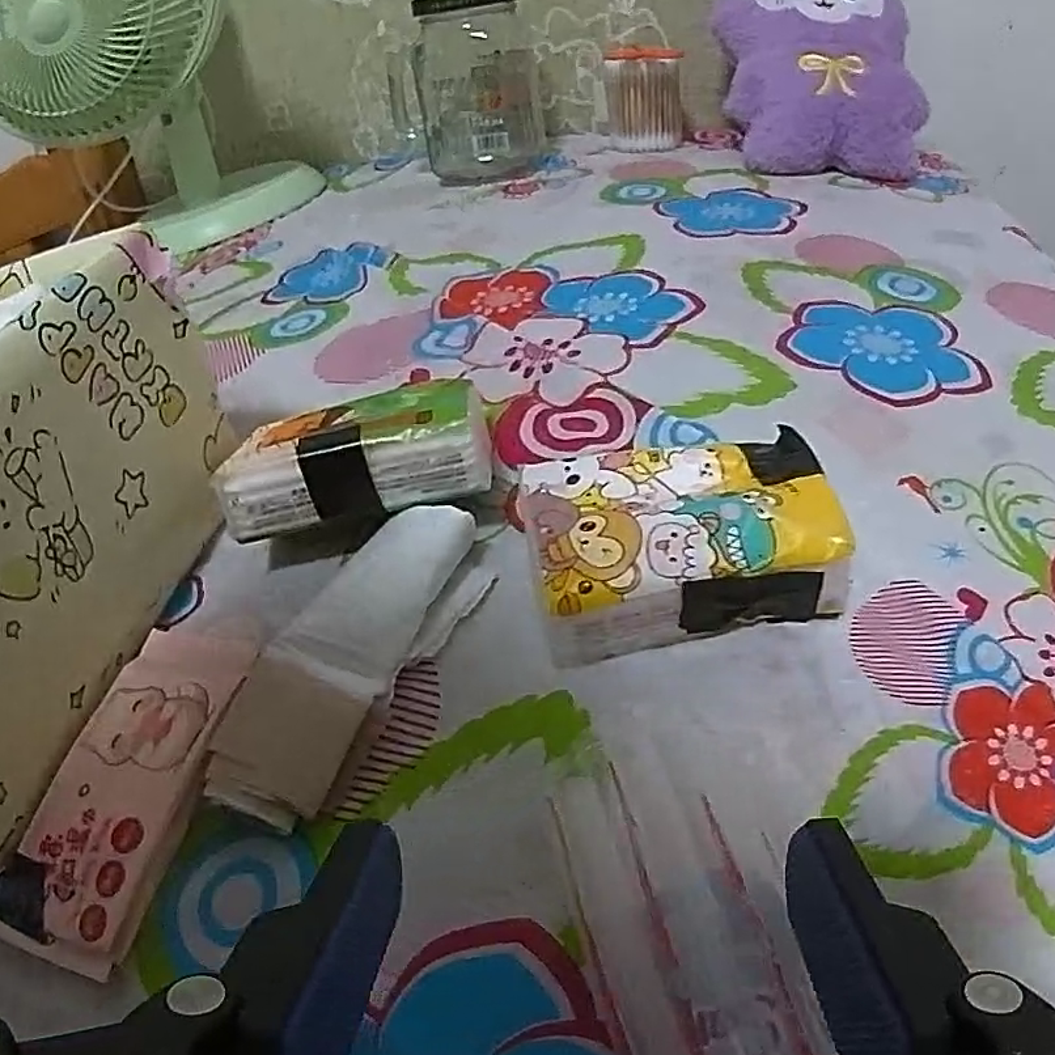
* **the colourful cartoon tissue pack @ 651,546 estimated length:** 7.2 cm
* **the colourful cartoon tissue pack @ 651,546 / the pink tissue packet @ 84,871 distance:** 14.7 cm
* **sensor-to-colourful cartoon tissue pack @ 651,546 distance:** 17.6 cm
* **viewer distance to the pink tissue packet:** 14.8 cm
